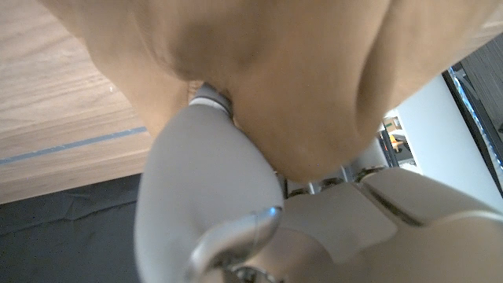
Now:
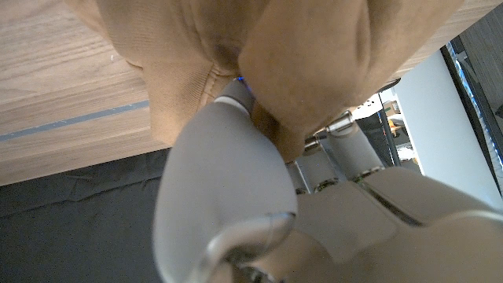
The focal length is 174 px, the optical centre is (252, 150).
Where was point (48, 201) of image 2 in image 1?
[44, 220]
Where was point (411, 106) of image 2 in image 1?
[412, 121]
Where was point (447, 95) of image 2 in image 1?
[448, 111]
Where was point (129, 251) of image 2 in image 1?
[124, 273]
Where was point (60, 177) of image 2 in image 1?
[57, 195]
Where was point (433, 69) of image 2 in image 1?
[432, 85]
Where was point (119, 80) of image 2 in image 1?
[118, 108]
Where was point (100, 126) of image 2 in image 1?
[99, 149]
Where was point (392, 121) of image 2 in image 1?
[393, 136]
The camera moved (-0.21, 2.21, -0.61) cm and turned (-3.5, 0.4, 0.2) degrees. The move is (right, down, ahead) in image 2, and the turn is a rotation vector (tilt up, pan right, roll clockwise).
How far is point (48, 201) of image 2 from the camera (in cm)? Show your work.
Same point in image 1: (44, 220)
Lens distortion: small, but non-square pixels can throw off triangulation
Depth by eye ≈ 65.7 cm
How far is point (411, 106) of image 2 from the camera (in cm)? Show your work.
Same point in image 1: (412, 121)
Lens distortion: small
With the camera's turn undone = (412, 121) rotated by (3.5, -0.4, -0.2) degrees = (412, 110)
Shift in y = 110 - 106 = 4 px, too small to triangulate
Depth by eye ≈ 130.2 cm
